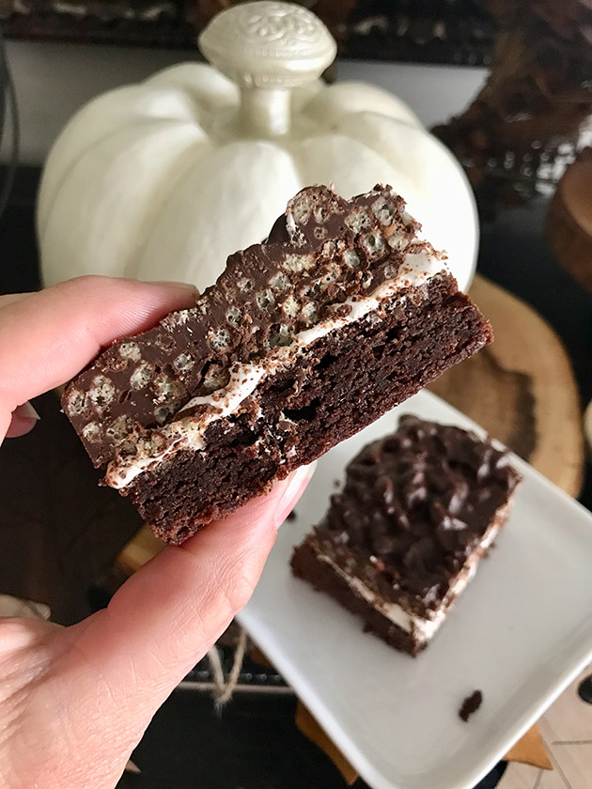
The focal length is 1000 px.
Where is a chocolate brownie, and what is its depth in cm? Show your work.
Location: (272, 359)
Opposite edges: (107, 471), (442, 254)
Size in pixels = sqrt((442 - 107)**2 + (471 - 254)**2) = 399 px
Physical size ~ 5.9 cm
Depth = focal length * physical size / size in pixels = 1000 * 5.9 / 399 = 14.8 cm
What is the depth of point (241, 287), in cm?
14.4
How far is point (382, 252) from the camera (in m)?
0.15
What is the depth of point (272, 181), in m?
0.20
